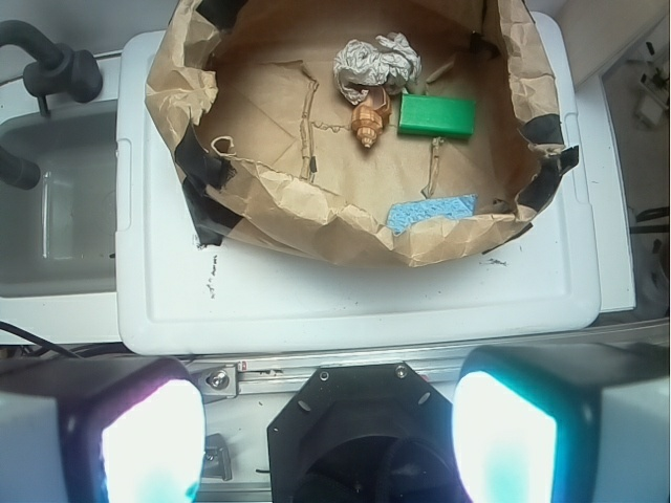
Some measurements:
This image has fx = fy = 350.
distance camera the spot at pixel [438, 294]
Options: 118.3 cm | 14.5 cm | 29.1 cm | 58.7 cm

29.1 cm

Between the spot at pixel [438, 294] and the spot at pixel [94, 22], how far is it?
Options: 40.3 cm | 20.8 cm

40.3 cm

Please determine how far apart the spot at pixel [282, 256] and the spot at pixel [429, 88] are.
Options: 4.5 cm | 2.2 cm | 9.4 cm | 19.4 cm

19.4 cm

How far is the spot at pixel [286, 384] from the spot at pixel [127, 82]?
Options: 31.2 cm | 68.6 cm | 14.2 cm

31.2 cm

Which is closer to where the photo was taken from, the spot at pixel [94, 22] or the spot at pixel [406, 249]?
Options: the spot at pixel [406, 249] | the spot at pixel [94, 22]

the spot at pixel [406, 249]

What's the range from the camera to the spot at pixel [127, 82]?
Options: 16.5 cm | 31.1 cm | 8.7 cm | 4.6 cm

31.1 cm

What's the distance to the spot at pixel [282, 256] from the camera position?
Options: 29.7 cm | 57.0 cm

29.7 cm

distance from camera to the spot at pixel [429, 88]?
Options: 29.5 cm | 19.1 cm | 12.4 cm

29.5 cm

